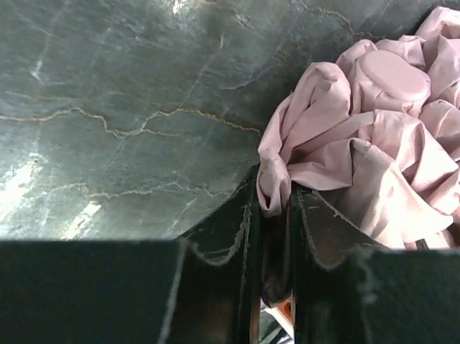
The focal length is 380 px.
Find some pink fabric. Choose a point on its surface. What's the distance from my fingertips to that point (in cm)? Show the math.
Where the fingertips would meet: at (275, 175), depth ≈ 14.9 cm
Pink fabric: at (432, 124), depth ≈ 13.9 cm
Forward = object depth − fingertip depth = 13.9 − 14.9 = -1.0 cm
Right of the fingertips ≈ 5.7 cm
Down from the fingertips ≈ -2.0 cm
Straight-line distance = √(forward² + right² + down²) = √((-1.0)² + 5.7² + (-2.0)²) = 6.1 cm
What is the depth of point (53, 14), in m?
0.072
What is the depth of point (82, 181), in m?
0.107
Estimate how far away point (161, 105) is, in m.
0.105
